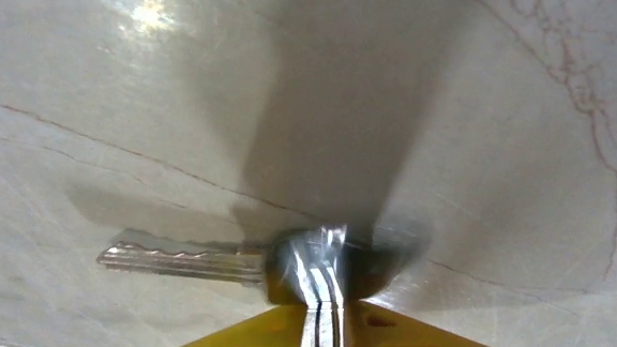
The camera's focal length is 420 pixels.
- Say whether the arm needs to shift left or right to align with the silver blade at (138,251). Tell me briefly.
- Should be left.
